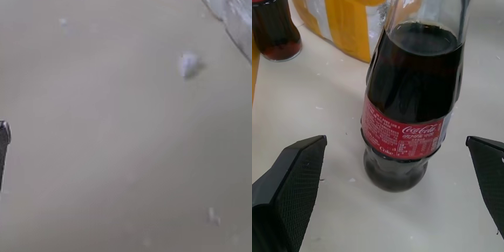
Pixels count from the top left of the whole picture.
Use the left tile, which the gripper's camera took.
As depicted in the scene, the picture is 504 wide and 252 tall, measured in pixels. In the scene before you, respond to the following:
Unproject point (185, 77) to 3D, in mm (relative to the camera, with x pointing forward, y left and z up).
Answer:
(337, -43, 35)

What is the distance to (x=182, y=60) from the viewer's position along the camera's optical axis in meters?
0.346

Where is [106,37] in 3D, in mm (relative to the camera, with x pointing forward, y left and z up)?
(382, 16, 74)

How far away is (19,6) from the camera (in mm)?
433

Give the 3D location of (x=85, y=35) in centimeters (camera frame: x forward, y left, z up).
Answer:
(38.8, 3.4, 7.6)

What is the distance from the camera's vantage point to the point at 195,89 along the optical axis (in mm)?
328

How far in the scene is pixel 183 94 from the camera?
32.8 centimetres

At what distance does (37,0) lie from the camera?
0.433m

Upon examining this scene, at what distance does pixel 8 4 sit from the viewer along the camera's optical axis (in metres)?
0.440

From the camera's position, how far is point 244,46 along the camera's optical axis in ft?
1.058

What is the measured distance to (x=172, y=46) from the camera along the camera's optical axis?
360 millimetres

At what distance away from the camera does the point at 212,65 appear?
0.339 metres
